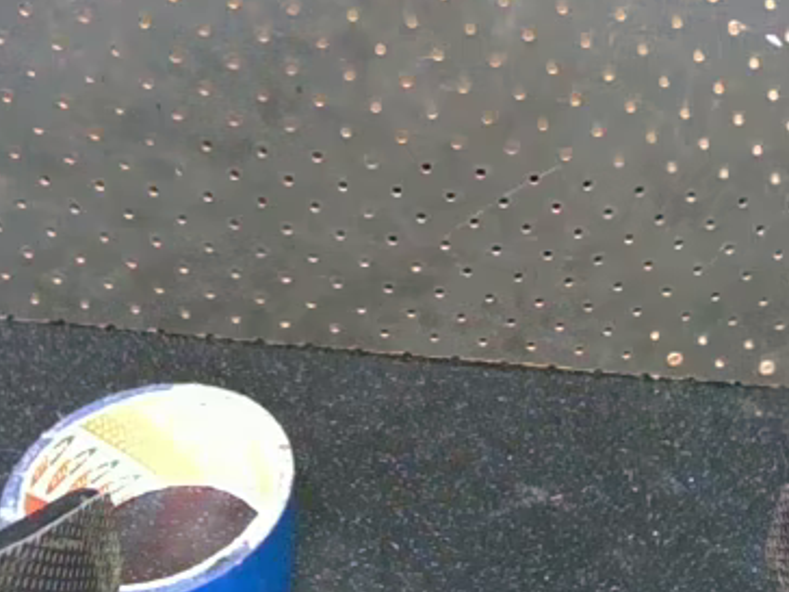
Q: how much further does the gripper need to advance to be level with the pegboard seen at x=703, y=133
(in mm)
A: 251 mm or so.
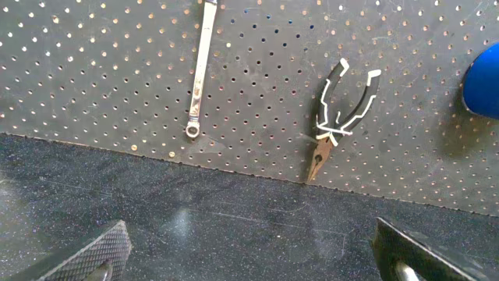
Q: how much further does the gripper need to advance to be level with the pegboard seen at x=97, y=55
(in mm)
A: 229 mm or so.
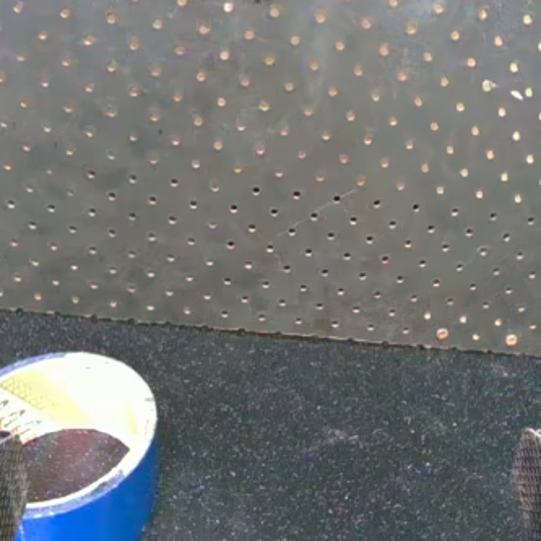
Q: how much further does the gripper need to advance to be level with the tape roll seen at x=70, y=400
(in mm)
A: 139 mm or so.
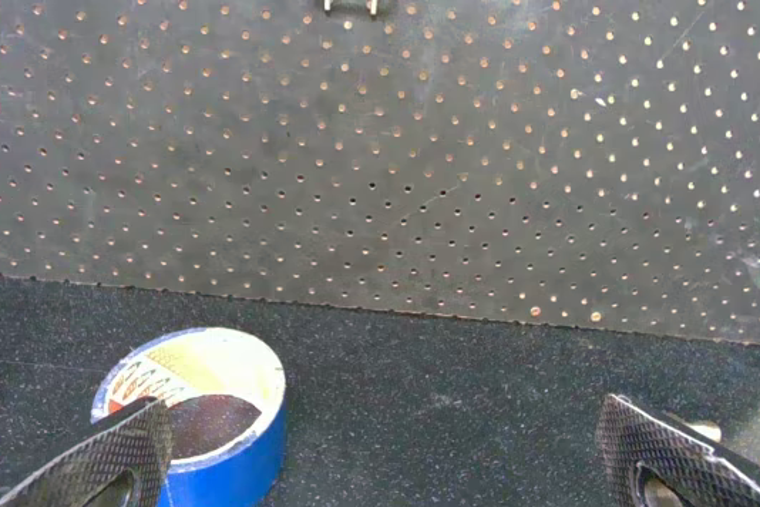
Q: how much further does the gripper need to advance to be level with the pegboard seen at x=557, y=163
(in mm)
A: 251 mm or so.
